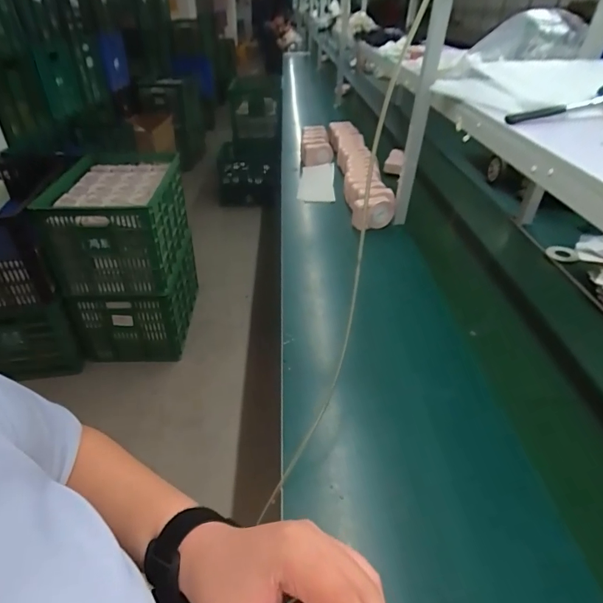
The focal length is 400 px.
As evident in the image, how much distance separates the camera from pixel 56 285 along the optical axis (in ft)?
4.941

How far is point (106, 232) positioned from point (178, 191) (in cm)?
47.1

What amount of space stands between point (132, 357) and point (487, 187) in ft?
5.683

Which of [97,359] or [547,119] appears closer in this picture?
[547,119]

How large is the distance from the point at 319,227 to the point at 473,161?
2.308ft

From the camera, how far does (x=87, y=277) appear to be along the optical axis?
1522mm

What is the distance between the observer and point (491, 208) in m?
1.797

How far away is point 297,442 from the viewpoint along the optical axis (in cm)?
71.8

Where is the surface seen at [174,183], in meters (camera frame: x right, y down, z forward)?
(-0.561, -0.517, 1.697)

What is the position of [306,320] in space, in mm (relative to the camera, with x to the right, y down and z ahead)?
(7, 49, 1037)

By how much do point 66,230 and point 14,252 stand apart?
0.200 metres

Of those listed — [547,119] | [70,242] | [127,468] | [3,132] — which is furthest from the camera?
[3,132]

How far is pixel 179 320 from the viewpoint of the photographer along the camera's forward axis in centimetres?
182.0

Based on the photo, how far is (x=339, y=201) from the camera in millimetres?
1571

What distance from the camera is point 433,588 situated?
1.992ft

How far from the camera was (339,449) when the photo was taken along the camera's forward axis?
2.450 ft

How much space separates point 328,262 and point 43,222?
103.4 centimetres

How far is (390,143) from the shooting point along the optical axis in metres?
1.726

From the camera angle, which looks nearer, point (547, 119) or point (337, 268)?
point (547, 119)

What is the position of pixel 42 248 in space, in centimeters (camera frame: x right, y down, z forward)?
(-97.0, -19.9, 140.8)

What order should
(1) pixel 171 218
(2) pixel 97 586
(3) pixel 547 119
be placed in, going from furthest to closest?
(1) pixel 171 218 → (3) pixel 547 119 → (2) pixel 97 586

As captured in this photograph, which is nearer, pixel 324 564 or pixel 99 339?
pixel 324 564

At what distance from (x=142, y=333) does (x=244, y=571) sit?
167.3 cm
